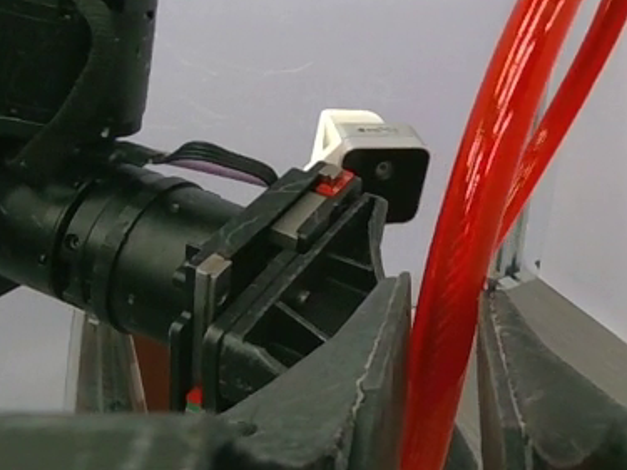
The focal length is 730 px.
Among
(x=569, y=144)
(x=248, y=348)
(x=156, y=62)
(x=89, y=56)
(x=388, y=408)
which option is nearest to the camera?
(x=388, y=408)

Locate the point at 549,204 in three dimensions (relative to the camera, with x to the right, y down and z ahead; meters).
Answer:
(0.298, -0.038, 0.881)

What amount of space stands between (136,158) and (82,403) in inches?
14.27

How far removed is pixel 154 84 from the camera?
660 mm

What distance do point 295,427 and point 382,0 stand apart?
68.7 cm

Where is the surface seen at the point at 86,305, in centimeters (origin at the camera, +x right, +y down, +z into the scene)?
(-7.6, 2.4, 26.9)

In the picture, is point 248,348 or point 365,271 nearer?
point 248,348

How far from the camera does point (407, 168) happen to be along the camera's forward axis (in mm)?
319

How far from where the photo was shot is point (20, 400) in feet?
2.45

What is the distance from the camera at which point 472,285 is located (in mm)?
127

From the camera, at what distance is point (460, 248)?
12.4 cm

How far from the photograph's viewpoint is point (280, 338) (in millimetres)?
232

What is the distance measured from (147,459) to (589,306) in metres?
0.90

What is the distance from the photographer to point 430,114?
0.81 meters

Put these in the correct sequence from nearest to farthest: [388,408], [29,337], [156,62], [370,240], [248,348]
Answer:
[388,408] < [248,348] < [370,240] < [156,62] < [29,337]

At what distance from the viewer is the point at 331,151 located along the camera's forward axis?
0.989 feet

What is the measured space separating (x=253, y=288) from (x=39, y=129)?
9.2 cm

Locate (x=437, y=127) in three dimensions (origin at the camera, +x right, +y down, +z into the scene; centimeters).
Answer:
(14.3, -12.3, 82.0)

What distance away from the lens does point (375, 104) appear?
0.77 metres

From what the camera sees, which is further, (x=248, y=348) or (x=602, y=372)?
(x=602, y=372)

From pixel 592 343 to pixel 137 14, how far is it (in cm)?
69.8

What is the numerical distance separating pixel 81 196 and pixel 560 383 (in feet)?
0.70
